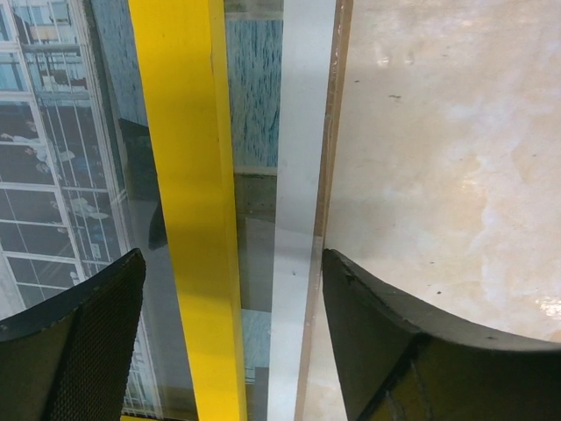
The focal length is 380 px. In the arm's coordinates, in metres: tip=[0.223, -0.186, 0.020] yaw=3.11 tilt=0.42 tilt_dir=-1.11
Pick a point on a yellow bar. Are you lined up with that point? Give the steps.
Yellow bar: at (180, 25)
Spot straight below the gripper: (234, 259)
Error right in the image ≈ -0.014 m
Error up in the image ≈ 0.084 m
Image right, in the arm's axes = (cos(yaw), sin(yaw)) = (cos(3.11), sin(3.11)) = (-1.000, 0.032)
Image up, in the arm's axes = (-sin(yaw), cos(yaw)) = (-0.032, -1.000)
Move = error right × image right + error up × image up = -0.014 × (-1.000, 0.032) + 0.084 × (-0.032, -1.000) = (0.011, -0.084) m
Target = tip + move = (0.223, -0.186) + (0.011, -0.084) = (0.234, -0.270) m
Distance to move = √(0.011² + (-0.084)²) = 0.085 m
Lined up (within 0.02 m)? 0.085 ≥ 0.02, so no
